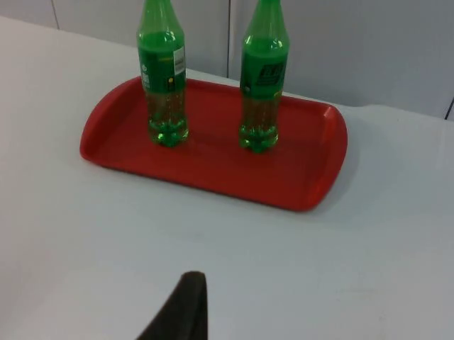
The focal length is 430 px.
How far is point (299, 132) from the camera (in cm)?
69.3
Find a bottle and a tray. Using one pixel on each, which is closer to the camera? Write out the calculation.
Bottle: at (159, 32), depth ≈ 54.0 cm
Tray: at (291, 177), depth ≈ 61.3 cm
Comparison: 54.0 < 61.3
Closer: bottle
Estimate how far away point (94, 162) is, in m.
0.62
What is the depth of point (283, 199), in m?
0.58
